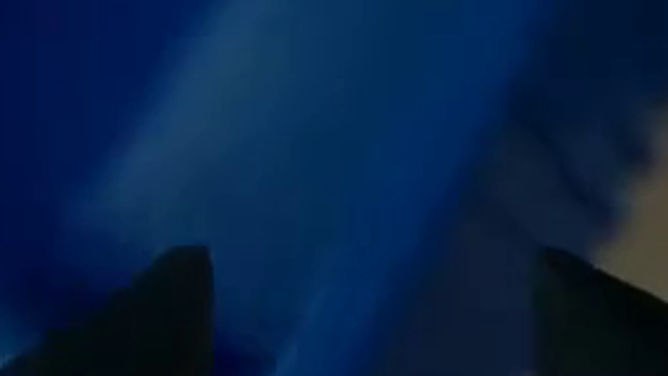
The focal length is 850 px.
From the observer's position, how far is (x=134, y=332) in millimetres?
79

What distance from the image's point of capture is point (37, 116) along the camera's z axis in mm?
403

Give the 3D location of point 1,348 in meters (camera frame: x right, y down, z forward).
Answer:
(-0.085, 0.041, 0.214)

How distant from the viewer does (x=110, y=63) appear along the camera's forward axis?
15.87 inches

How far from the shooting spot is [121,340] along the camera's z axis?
0.252 feet

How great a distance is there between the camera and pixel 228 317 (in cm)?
33.3

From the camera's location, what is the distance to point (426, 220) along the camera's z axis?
192mm

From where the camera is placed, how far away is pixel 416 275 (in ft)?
0.633

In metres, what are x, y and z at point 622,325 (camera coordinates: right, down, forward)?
(0.028, 0.013, 0.085)

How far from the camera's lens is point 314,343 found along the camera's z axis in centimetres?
19.6

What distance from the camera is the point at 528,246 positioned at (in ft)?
0.781

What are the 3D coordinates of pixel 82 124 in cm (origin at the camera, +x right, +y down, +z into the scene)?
(-12.0, -3.1, 39.6)
